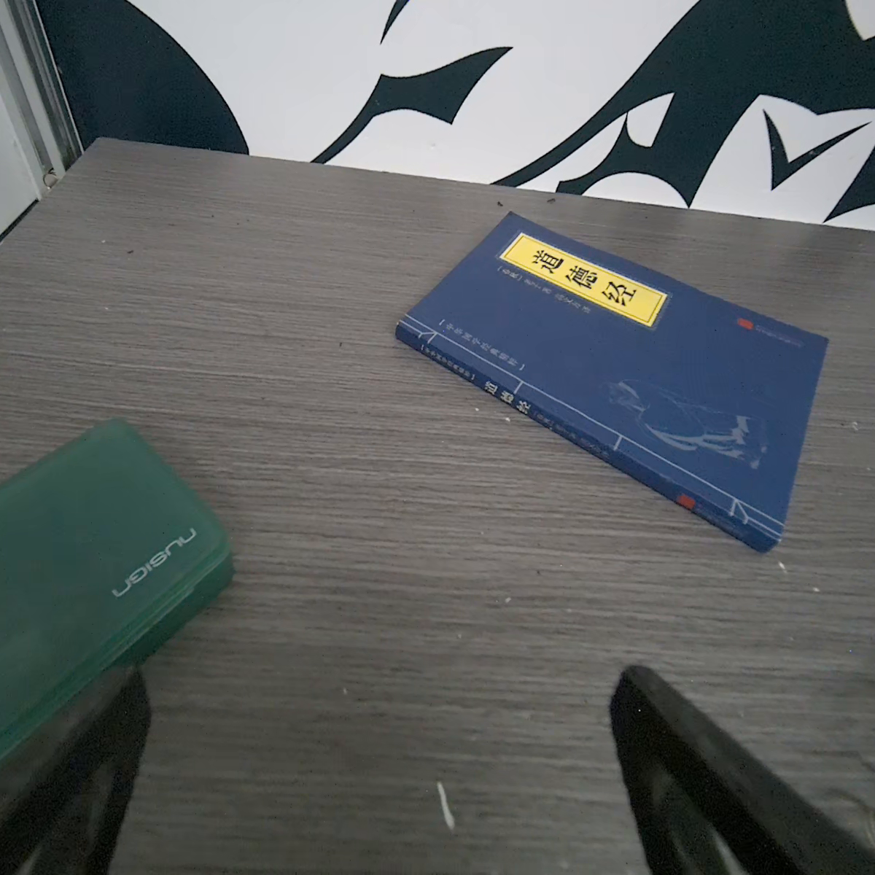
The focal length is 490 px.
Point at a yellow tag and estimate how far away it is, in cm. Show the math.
Pixel: (577, 275)
Edges: (508, 246), (660, 311)
Size in pixels = sqrt((660 - 508)^2 + (311 - 246)^2) = 165 px
Physical size: about 9.2 cm
Distance from the camera = focal length * physical size / size in pixels = 490 * 9.2 / 165 = 27.3 cm
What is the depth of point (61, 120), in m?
0.39
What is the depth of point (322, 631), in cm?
16.6
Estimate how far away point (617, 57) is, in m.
0.36
